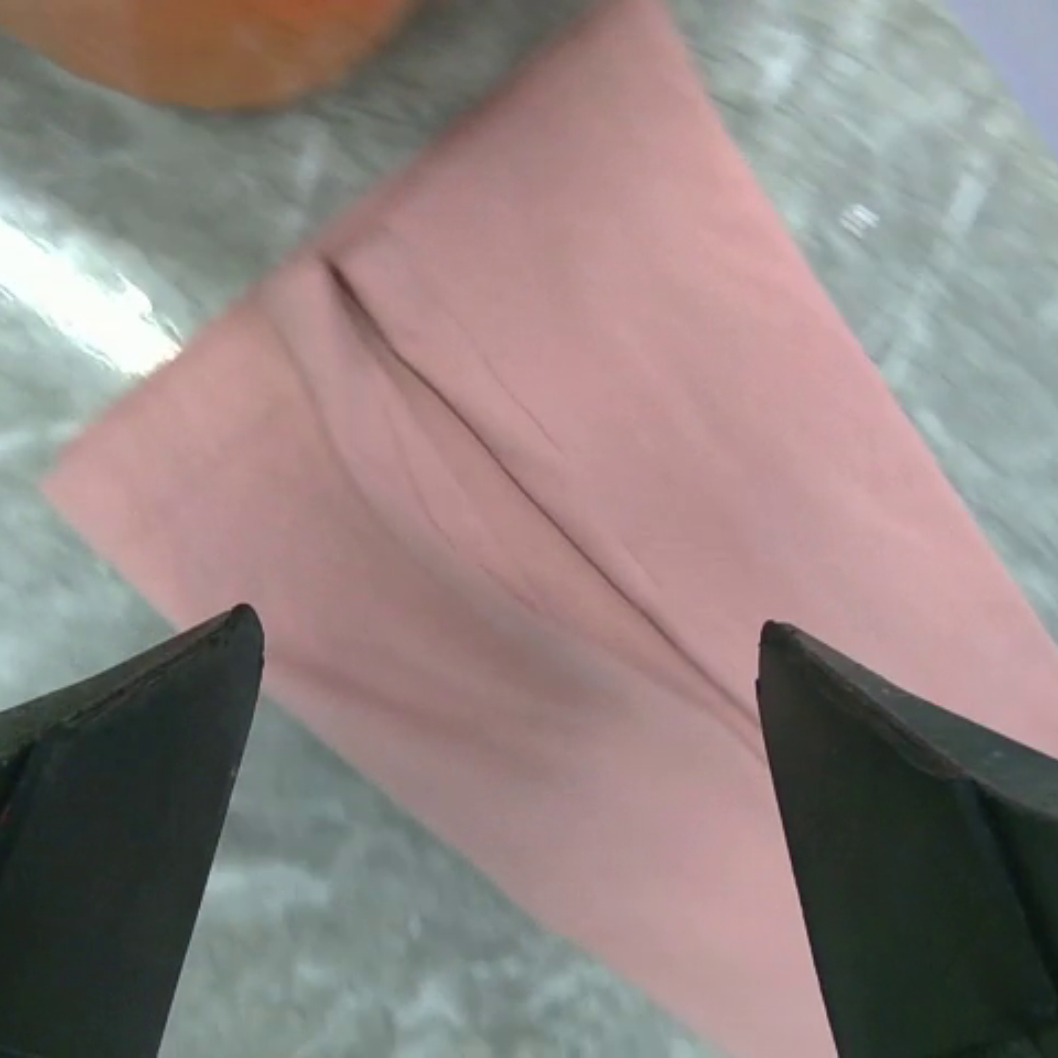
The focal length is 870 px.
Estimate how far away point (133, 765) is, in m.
0.104
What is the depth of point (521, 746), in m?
0.296
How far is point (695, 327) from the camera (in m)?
0.303
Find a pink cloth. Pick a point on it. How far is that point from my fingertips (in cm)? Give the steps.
Where the fingertips would meet: at (506, 637), depth: about 14.9 cm
Pink cloth: at (552, 428), depth: about 28.6 cm
Forward = object depth - fingertip depth = 28.6 - 14.9 = 13.7 cm
Right of the fingertips: about 1.0 cm
Down from the fingertips: about -5.3 cm
Total distance = sqrt(forward^2 + right^2 + down^2) = sqrt(13.7^2 + 1.0^2 + (-5.3)^2) = 14.7 cm
